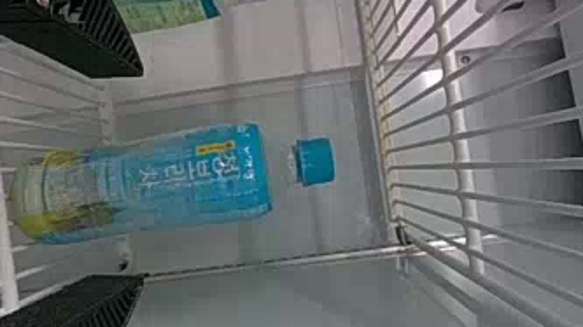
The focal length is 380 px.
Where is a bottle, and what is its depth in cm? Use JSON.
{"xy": [184, 179], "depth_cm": 23.3}
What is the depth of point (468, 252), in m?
0.23
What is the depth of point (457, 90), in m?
0.22
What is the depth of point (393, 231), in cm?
38.8
